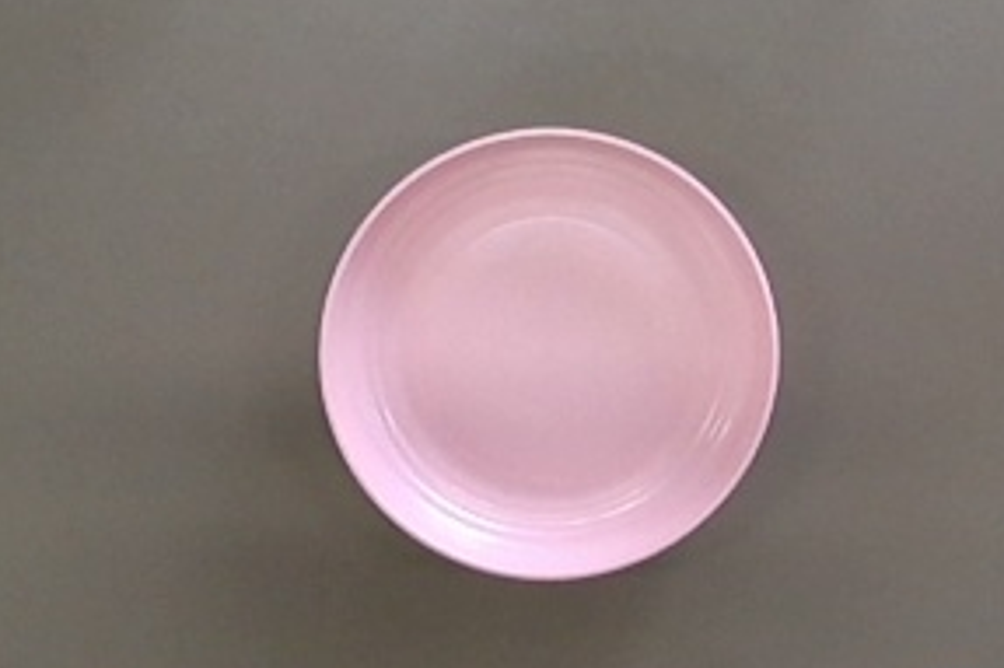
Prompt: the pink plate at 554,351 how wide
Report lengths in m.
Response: 0.195 m

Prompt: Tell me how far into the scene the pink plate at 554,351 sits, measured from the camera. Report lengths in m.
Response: 0.608 m

